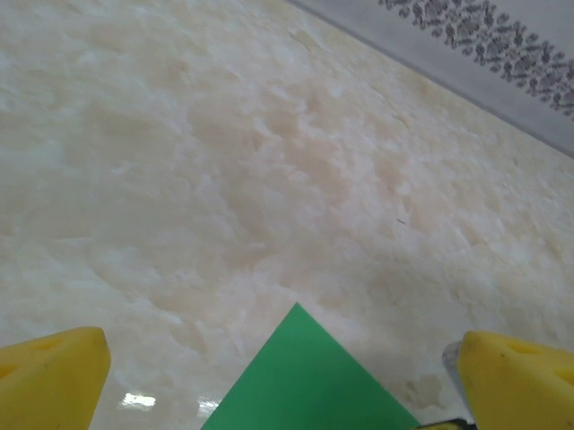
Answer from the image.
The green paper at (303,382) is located 18.8 centimetres from the end effector's fingertips.
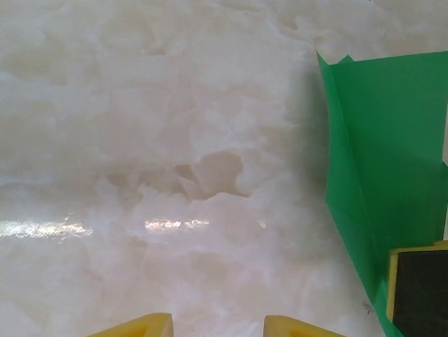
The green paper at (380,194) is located 15.5 centimetres from the end effector's fingertips.
